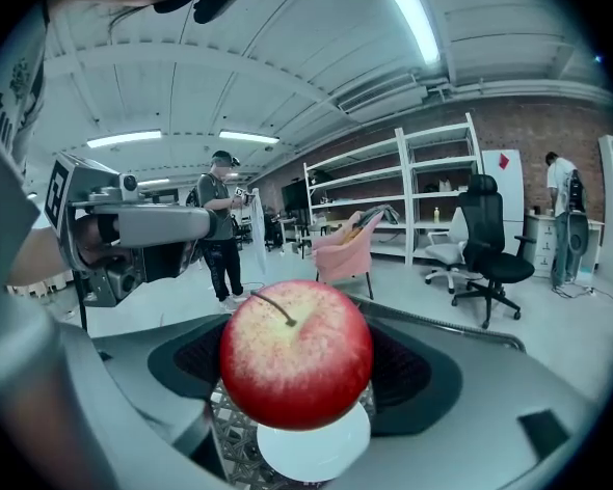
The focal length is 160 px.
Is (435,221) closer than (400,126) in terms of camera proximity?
Yes

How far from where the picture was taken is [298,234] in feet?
11.255

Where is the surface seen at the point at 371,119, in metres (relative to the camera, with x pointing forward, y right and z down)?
(1.960, 1.052, -1.970)

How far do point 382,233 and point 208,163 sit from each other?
414.9cm

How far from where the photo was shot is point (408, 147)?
5.497 feet

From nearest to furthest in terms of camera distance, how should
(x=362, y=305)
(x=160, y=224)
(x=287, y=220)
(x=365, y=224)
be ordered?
(x=160, y=224) → (x=362, y=305) → (x=365, y=224) → (x=287, y=220)

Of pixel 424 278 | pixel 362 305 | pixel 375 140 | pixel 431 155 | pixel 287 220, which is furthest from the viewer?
pixel 287 220

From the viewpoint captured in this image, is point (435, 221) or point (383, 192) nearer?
point (435, 221)

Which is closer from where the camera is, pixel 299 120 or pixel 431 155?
pixel 431 155

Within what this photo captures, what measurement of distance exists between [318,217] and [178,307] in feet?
8.117

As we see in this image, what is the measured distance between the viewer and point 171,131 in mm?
1560

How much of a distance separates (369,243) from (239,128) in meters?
2.693

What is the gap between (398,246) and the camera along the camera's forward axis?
208.1 cm

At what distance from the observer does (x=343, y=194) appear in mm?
2768

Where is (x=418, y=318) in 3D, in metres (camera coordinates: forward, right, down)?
(0.296, 0.252, 0.167)

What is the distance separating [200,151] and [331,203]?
2823mm

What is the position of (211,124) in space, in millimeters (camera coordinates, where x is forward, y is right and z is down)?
(1770, -1453, -1851)

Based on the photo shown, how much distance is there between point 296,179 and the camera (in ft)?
10.472

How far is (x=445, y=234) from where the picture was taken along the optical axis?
139.3cm

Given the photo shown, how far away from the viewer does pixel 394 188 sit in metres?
2.134

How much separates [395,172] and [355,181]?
0.668 metres

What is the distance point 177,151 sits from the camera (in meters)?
2.134

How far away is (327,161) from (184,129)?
235.0cm
